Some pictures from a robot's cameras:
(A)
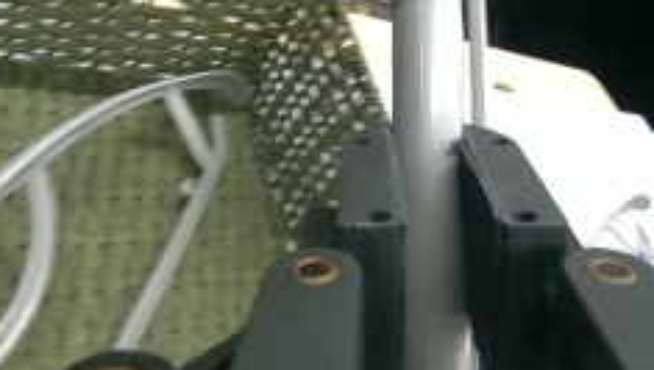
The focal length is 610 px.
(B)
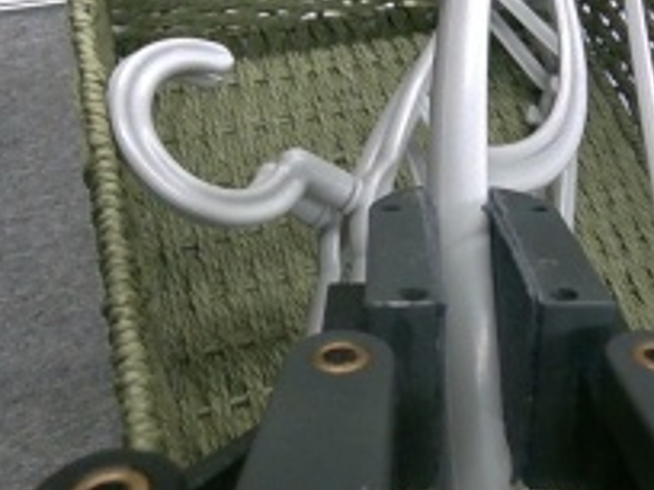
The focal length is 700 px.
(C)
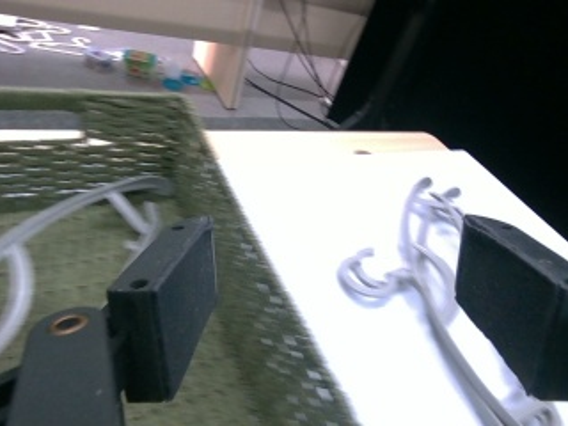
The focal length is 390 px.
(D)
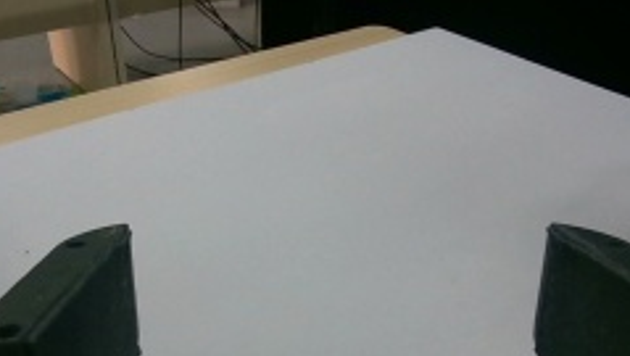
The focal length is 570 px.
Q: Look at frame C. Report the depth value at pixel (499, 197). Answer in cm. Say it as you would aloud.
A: Sixty-seven centimetres
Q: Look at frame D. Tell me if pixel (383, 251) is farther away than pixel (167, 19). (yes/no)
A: No
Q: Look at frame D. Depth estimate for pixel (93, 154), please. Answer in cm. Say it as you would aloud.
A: Forty-three centimetres
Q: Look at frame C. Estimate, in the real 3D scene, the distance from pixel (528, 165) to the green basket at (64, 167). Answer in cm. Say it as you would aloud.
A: One hundred twenty-five centimetres
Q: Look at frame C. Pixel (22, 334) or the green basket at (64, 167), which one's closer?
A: Pixel (22, 334)
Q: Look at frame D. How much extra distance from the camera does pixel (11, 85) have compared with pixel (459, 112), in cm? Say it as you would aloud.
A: One hundred forty-five centimetres
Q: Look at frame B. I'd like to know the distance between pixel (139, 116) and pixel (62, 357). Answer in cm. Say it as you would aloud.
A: Eighty-one centimetres
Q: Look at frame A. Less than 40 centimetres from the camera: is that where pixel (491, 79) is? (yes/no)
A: No
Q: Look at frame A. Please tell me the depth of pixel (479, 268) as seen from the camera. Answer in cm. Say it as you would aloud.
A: Nine centimetres
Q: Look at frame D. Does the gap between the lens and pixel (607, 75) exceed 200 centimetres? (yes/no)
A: No
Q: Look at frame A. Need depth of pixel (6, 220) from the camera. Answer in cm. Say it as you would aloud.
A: Twenty-nine centimetres
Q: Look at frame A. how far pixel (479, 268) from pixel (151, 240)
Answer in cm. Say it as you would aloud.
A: Twenty-six centimetres
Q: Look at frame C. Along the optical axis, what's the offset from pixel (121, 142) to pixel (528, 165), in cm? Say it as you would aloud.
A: Seventy-eight centimetres
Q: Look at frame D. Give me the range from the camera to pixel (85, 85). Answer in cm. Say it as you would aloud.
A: One hundred ninety-seven centimetres
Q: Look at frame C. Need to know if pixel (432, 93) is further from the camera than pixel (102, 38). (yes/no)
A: No
